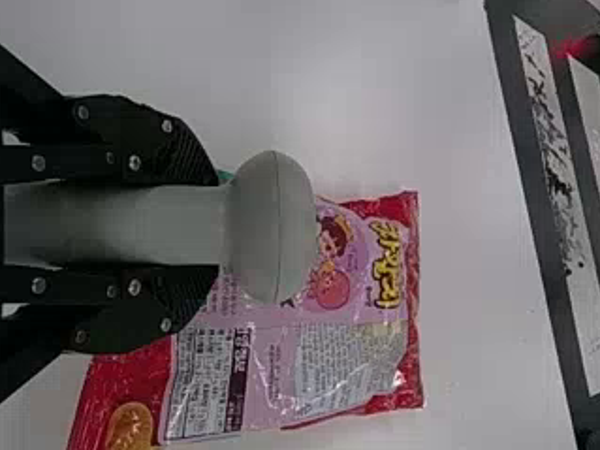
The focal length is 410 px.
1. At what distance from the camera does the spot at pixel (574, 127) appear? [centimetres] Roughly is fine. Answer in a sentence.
From where the picture was taken, the spot at pixel (574, 127) is about 257 centimetres away.
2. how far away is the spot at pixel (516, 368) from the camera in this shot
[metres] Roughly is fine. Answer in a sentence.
The camera is separated from the spot at pixel (516, 368) by 0.44 metres.
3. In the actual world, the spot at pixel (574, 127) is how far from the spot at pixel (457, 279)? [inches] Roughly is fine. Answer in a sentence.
A string stretched from the spot at pixel (574, 127) to the spot at pixel (457, 279) would measure 111 inches.
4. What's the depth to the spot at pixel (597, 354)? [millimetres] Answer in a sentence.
Looking through the camera, the spot at pixel (597, 354) is about 2054 millimetres away.
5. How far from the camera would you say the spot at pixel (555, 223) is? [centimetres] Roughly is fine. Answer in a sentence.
The spot at pixel (555, 223) lies at roughly 212 centimetres from the camera.
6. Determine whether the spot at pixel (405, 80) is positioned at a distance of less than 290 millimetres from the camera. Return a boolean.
False
